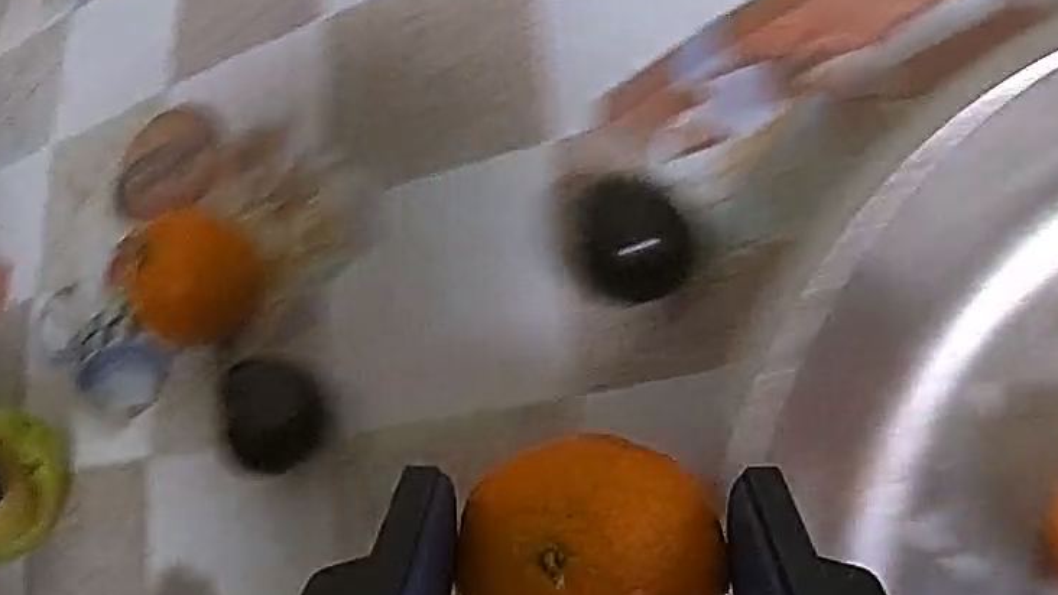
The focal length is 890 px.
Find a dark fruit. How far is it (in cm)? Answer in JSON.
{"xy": [269, 403], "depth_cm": 19.5}
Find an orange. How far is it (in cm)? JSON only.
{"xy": [590, 546], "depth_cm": 10.9}
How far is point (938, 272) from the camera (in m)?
0.154
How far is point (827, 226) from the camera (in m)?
0.148
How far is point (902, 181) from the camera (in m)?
0.145
